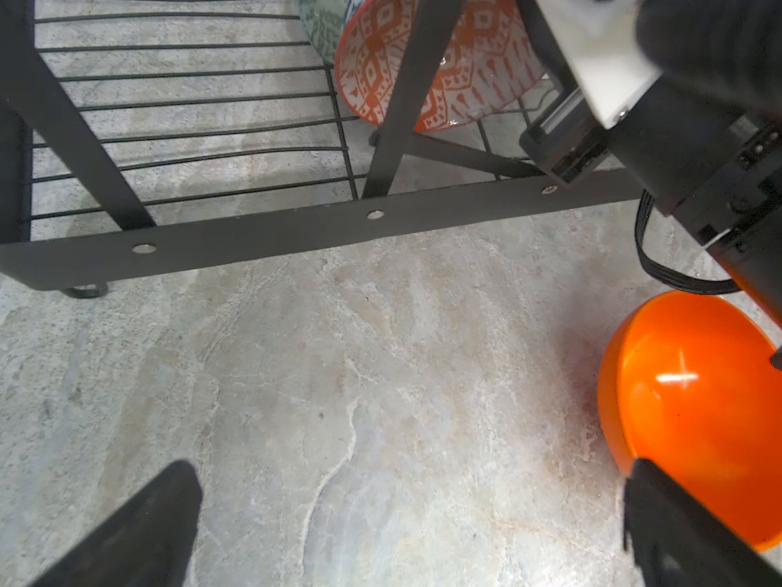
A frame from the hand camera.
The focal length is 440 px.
From the camera's view, to reach the dish rack at (155, 140), which way must the orange-patterned bowl at (472, 67) travel horizontally? left
Taking the orange-patterned bowl at (472, 67) as reference, does the plain orange bowl at (699, 407) lie to the right or left of it in the picture? right
The orange-patterned bowl at (472, 67) stays where it is. Does the plain orange bowl at (699, 407) need to move up or down in the image to get there? up
Does moving the gripper forward 13 cm result in the fingertips passing the orange-patterned bowl at (472, 67)? (yes/no) no
For the dish rack at (155, 140) to reach the plain orange bowl at (699, 407), which vertical direction in the image does it need to move? down
